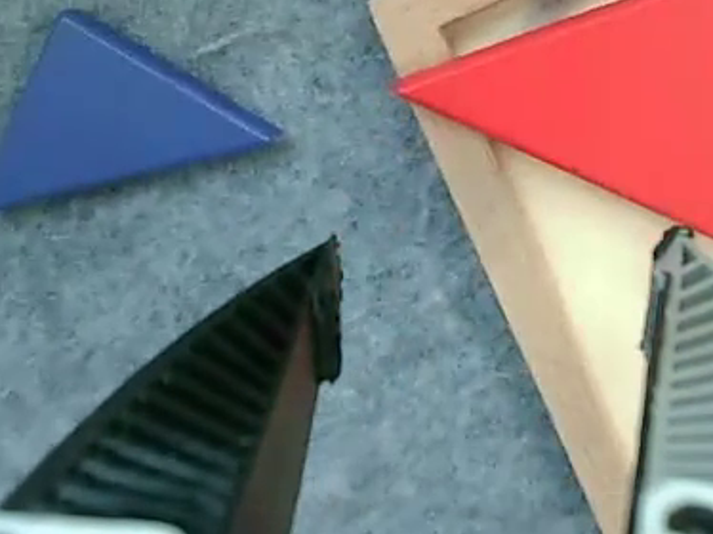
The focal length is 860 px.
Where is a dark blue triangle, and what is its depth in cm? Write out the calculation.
Position in the image: (103, 113)
Edges: (87, 13), (127, 178)
Apparent size = sqrt((127 - 87)**2 + (178 - 13)**2) = 170 px
Actual size ~ 3.2 cm
Distance from the camera = focal length * actual size / apparent size = 860 * 3.2 / 170 = 16.2 cm
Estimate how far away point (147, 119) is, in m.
0.16
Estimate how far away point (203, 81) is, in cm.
17.0
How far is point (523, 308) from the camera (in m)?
0.16
